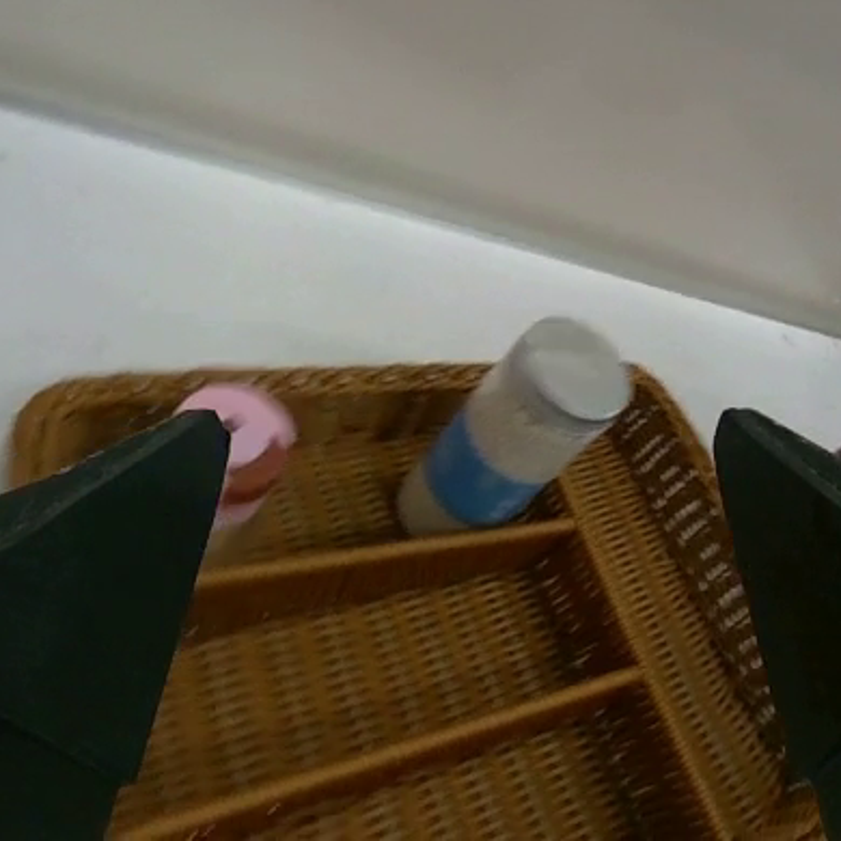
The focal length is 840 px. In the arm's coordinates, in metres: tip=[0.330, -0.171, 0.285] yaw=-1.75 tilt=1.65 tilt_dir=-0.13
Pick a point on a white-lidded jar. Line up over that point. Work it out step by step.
White-lidded jar: pixel (559, 389)
Spot straight below the gripper: (123, 821)
Gap right in the image ≈ 0.110 m
Gap up in the image ≈ 0.152 m
Image right, in the arm's axes = (cos(yaw), sin(yaw)) = (cos(-1.75), sin(-1.75)) = (-0.178, -0.984)
Image up, in the arm's axes = (-sin(yaw), cos(yaw)) = (0.984, -0.178)
Move = gap right * image right + gap up * image up = 0.110 * (-0.178, -0.984) + 0.152 * (0.984, -0.178) = (0.130, -0.135) m
Target = tip + move = (0.330, -0.171) + (0.130, -0.135) = (0.460, -0.306) m
Distance to move = sqrt(0.130^2 + (-0.135)^2) = 0.187 m
Lined up before the move (within 0.02 m)? 0.187 >= 0.02, so no
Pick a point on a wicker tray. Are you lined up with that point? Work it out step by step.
Wicker tray: pixel (520, 680)
Spot straight below the gripper: (123, 821)
Gap right in the image ≈ 0.177 m
Gap up in the image ≈ 0.091 m
Image right, in the arm's axes = (cos(yaw), sin(yaw)) = (cos(-1.75), sin(-1.75)) = (-0.178, -0.984)
Image up, in the arm's axes = (-sin(yaw), cos(yaw)) = (0.984, -0.178)
Move = gap right * image right + gap up * image up = 0.177 * (-0.178, -0.984) + 0.091 * (0.984, -0.178) = (0.058, -0.190) m
Target = tip + move = (0.330, -0.171) + (0.058, -0.190) = (0.388, -0.361) m
Distance to move = sqrt(0.058^2 + (-0.190)^2) = 0.199 m
Lined up (within 0.02 m)? 0.199 >= 0.02, so no
